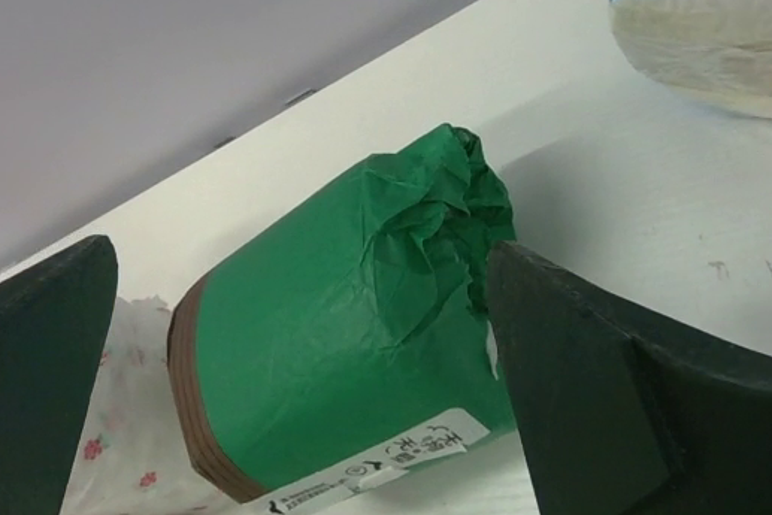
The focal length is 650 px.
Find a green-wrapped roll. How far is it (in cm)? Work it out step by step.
Position in the image: (329, 336)
Opposite edges: (300, 204), (407, 467)
Apparent size = √((407 - 300)² + (467 - 204)²) = 284 px
Real size ≈ 10.2 cm
Depth = focal length × real size / apparent size = 650 × 10.2 / 284 = 23.3 cm
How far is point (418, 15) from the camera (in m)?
0.36
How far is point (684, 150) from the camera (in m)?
0.25
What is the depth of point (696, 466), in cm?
6.9
